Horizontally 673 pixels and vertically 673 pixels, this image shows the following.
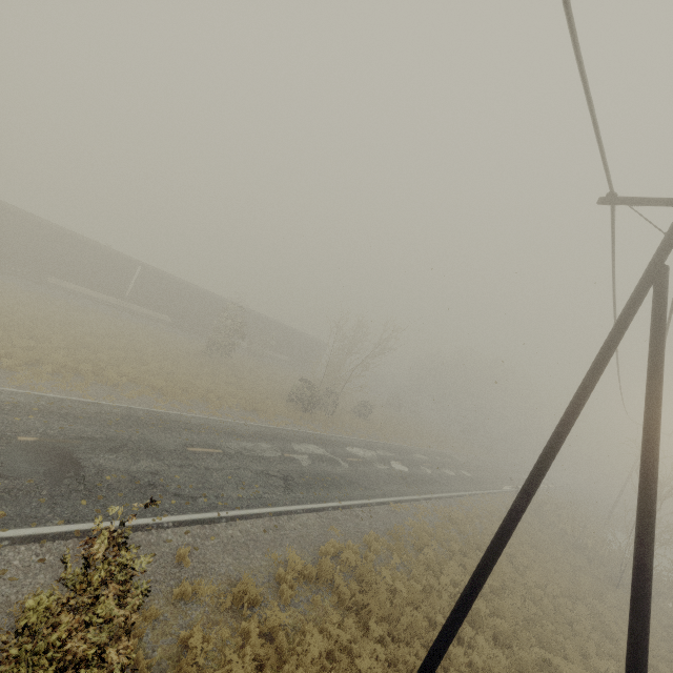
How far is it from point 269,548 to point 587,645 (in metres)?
12.5

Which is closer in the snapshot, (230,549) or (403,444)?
(230,549)

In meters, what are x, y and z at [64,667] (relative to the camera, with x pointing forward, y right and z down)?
(3.71, -3.00, 3.65)

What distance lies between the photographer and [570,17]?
13.7ft

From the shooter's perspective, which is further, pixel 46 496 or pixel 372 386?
pixel 372 386

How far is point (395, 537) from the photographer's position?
14.1m

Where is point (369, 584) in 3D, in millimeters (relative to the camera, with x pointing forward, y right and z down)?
(10641, 1047, 7831)

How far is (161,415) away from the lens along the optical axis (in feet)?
49.7

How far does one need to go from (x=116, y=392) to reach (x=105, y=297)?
26.8 meters

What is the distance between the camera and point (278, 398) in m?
27.9

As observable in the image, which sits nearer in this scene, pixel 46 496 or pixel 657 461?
pixel 657 461

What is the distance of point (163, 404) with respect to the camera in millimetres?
16875

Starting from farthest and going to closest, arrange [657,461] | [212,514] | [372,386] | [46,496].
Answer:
[372,386] → [212,514] → [46,496] → [657,461]

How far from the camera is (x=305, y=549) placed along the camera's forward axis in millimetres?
10984

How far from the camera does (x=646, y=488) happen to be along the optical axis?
561 cm

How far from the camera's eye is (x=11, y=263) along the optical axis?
25.5m

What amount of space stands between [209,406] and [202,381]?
3.66 meters

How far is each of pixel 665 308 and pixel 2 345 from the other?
22.5 metres

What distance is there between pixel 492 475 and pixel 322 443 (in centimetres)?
2491

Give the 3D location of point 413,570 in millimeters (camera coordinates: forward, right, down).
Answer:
(12203, 2803, 8485)

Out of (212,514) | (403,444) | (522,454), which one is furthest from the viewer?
(522,454)
